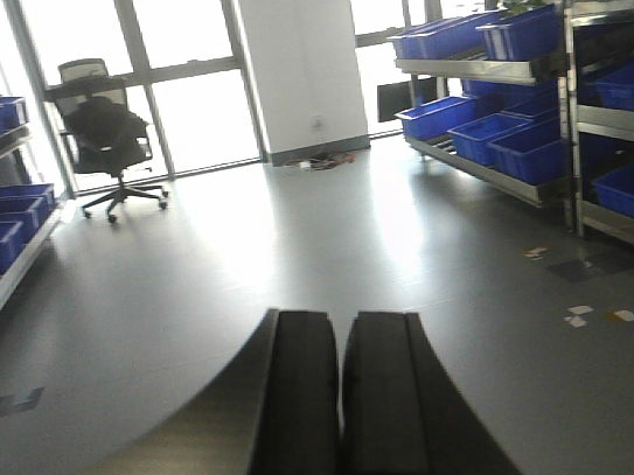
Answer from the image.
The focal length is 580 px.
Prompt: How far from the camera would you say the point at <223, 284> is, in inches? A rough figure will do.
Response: about 104 in

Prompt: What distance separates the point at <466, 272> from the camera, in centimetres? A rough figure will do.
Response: about 233 cm

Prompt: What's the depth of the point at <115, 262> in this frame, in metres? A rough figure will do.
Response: about 3.18 m

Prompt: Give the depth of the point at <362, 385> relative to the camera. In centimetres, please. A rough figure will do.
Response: about 9 cm

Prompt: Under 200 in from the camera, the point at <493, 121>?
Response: yes

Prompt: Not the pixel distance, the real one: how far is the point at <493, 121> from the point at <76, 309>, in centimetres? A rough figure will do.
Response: about 238 cm

